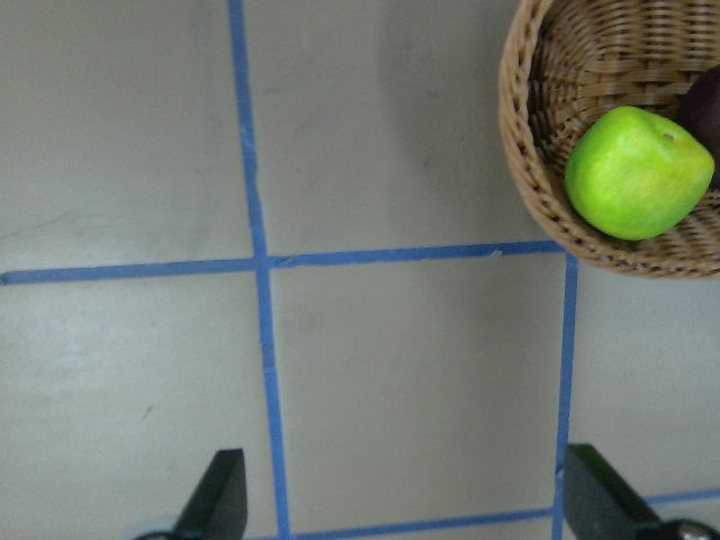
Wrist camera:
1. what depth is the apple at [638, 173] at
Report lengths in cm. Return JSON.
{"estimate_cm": 31.7}
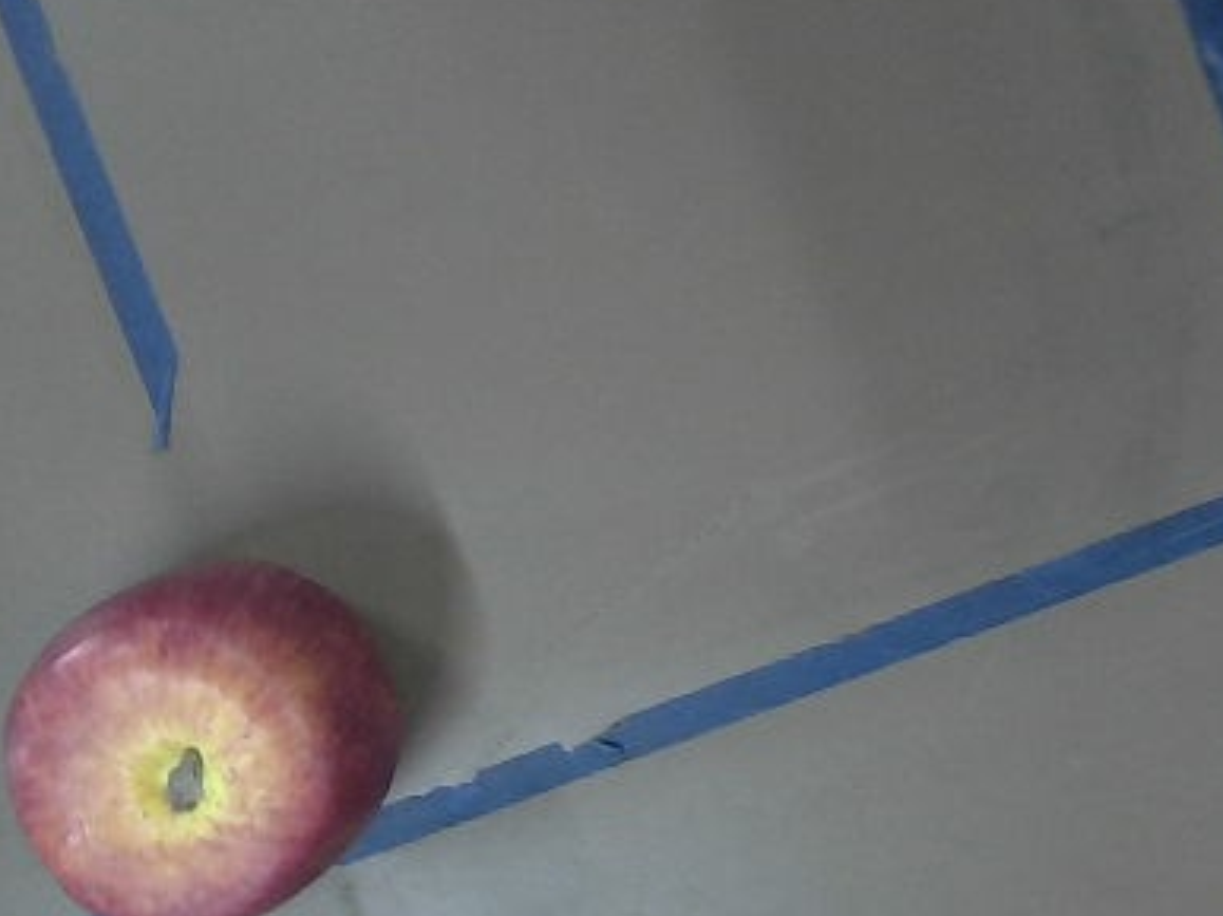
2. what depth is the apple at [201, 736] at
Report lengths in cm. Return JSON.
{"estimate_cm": 27.5}
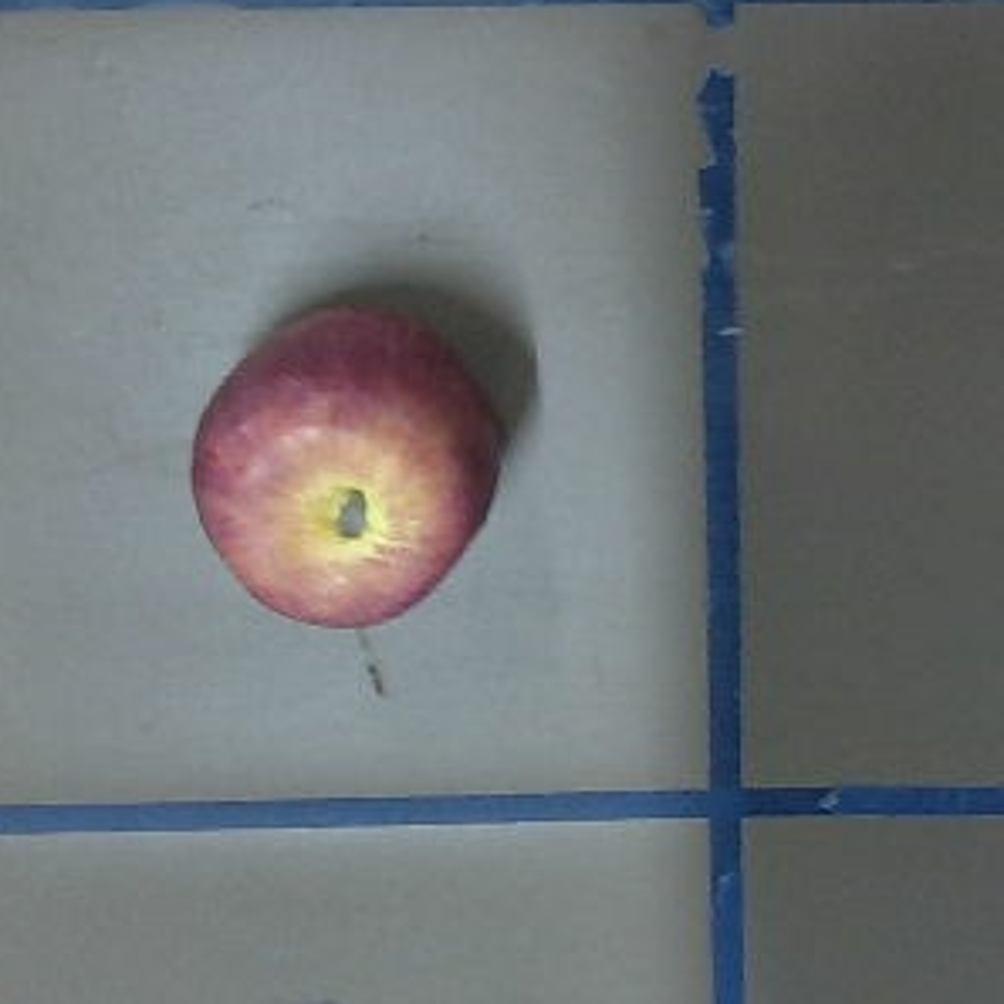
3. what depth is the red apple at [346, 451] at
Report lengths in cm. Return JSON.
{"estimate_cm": 36.8}
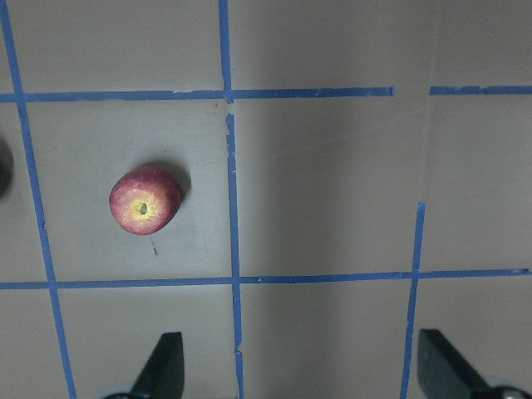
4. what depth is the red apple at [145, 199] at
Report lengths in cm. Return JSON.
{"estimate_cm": 41.1}
